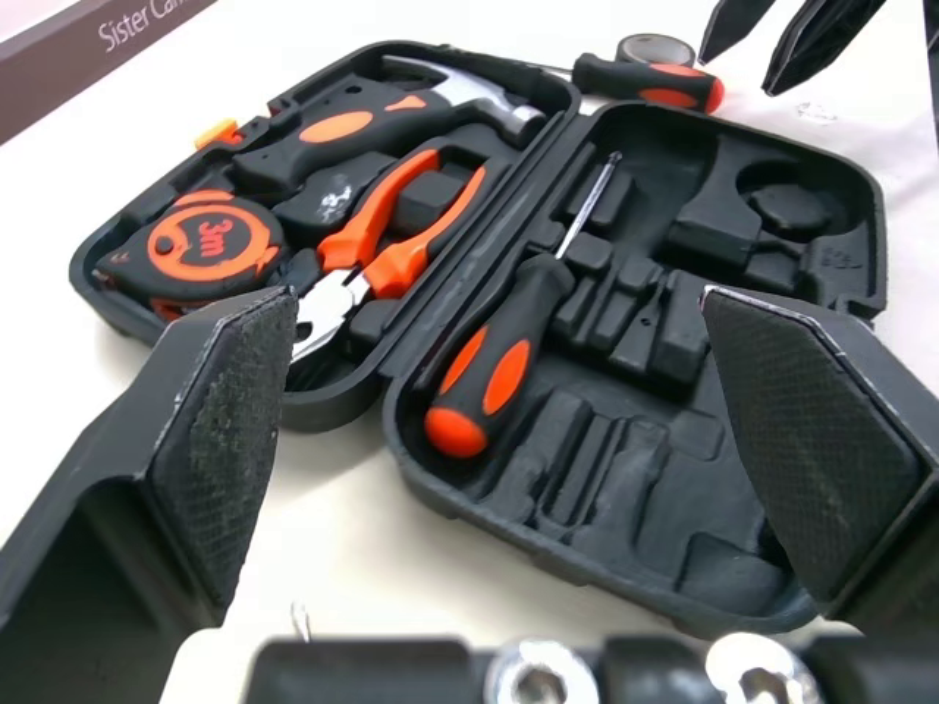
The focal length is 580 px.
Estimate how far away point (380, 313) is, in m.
0.216
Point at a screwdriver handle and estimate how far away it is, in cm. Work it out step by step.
Position in the image: (680, 87)
Opposite edges: (572, 70), (723, 94)
Size in the image = √((723 - 572)² + (94 - 70)²) = 153 px
Actual size ≈ 8.9 cm
Distance = focal length · actual size / size in the image = 580 · 8.9 / 153 = 33.7 cm
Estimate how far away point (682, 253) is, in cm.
25.9
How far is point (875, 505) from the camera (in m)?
0.060
